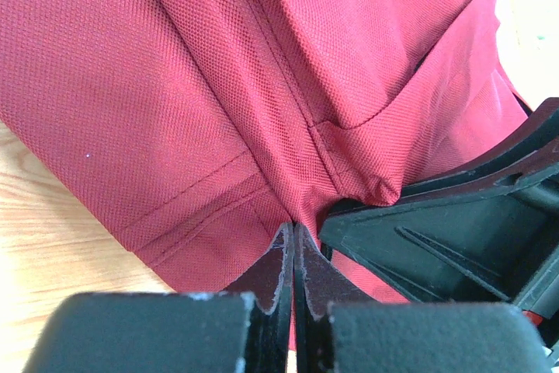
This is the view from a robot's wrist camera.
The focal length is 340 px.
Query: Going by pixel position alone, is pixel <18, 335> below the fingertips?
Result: Yes.
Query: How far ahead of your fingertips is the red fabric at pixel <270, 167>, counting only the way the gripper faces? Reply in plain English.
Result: Around 12 mm to go.
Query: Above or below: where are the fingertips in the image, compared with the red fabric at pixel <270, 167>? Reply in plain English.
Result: The fingertips appear below the red fabric at pixel <270, 167> in the image.
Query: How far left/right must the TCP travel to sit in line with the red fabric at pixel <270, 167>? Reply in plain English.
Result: 9 mm to the left, more or less.
